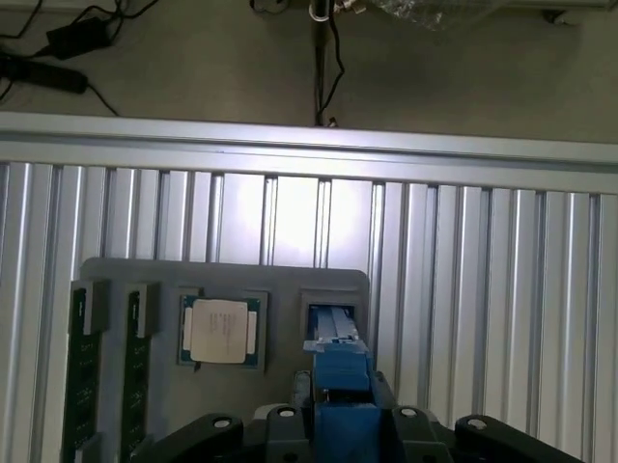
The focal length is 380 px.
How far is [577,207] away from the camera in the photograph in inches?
10.93

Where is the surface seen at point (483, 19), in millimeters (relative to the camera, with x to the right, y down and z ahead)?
(526, -651, 1130)

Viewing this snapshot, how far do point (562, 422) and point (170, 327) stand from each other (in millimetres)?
287

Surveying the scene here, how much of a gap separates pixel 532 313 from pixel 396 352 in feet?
0.339

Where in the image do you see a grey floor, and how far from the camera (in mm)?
[193,68], 1120 mm

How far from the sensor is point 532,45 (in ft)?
3.702

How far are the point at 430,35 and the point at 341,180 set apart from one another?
106.9cm

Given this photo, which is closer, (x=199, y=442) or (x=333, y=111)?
(x=199, y=442)

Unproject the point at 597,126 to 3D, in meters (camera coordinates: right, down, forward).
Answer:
(0.858, -0.324, 1.116)

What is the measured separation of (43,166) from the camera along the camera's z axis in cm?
27.8

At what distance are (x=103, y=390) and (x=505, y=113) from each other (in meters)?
1.213

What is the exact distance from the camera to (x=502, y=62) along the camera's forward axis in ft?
3.685

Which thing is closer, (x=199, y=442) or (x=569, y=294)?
(x=199, y=442)

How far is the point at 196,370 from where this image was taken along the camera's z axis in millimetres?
264

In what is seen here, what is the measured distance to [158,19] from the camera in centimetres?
112.6

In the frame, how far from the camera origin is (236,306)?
253 mm

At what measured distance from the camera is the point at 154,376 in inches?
10.40
